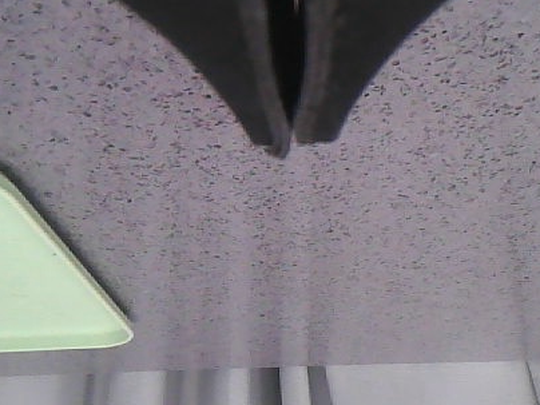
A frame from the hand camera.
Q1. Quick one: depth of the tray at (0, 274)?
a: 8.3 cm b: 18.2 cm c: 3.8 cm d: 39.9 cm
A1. d

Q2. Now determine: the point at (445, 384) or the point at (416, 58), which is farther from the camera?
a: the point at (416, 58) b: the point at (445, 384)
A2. b

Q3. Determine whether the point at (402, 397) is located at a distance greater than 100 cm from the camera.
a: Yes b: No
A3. b

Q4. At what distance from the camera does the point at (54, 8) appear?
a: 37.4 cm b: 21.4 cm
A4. b

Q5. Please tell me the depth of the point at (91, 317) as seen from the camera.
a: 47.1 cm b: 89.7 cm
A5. a

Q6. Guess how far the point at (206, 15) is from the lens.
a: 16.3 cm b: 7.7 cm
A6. b

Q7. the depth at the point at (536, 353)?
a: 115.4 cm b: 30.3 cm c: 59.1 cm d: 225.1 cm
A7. c

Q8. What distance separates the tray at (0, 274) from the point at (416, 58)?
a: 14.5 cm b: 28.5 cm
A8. b

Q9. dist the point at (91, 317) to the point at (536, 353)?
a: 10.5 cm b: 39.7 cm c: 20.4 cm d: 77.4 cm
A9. b

